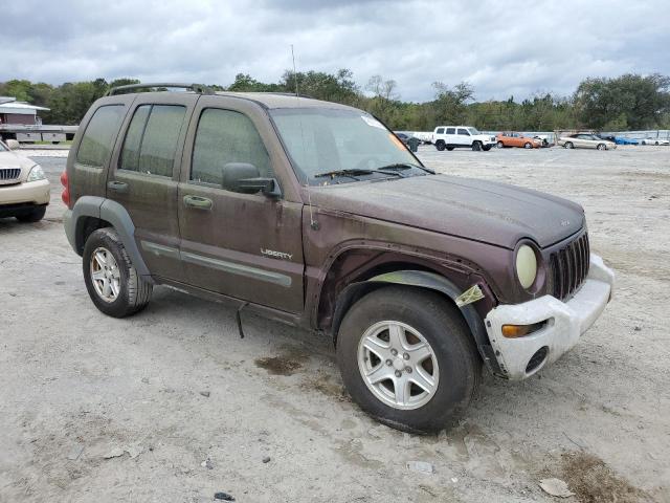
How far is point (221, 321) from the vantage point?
16.7ft

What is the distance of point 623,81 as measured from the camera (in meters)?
75.9

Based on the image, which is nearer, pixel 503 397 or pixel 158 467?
pixel 158 467

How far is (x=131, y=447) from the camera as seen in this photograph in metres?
3.12

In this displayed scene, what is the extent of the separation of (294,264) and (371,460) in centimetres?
127

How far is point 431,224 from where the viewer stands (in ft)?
10.1

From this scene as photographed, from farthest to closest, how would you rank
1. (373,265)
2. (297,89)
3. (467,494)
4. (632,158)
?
1. (632,158)
2. (297,89)
3. (373,265)
4. (467,494)

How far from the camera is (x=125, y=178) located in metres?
4.65

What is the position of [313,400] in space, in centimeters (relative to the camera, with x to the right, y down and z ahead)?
(-14, 96, 367)

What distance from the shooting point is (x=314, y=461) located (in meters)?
3.02

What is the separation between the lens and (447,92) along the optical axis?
73.8 meters

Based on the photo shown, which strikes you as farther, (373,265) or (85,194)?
(85,194)

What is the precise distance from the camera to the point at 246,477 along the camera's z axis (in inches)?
114

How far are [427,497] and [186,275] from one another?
2.47 metres

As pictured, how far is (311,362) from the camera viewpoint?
14.0 feet

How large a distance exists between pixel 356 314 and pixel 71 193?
3316mm

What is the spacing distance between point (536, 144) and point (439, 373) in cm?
5028

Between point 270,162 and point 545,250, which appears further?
point 270,162

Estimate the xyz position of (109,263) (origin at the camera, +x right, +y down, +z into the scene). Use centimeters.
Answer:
(-196, 10, 496)

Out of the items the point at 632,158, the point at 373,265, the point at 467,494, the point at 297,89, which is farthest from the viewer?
the point at 632,158

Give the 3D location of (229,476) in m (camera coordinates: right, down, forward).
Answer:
(-0.53, 1.14, 2.89)

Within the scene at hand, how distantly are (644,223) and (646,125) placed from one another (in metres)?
78.4

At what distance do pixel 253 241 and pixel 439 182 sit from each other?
1348 millimetres
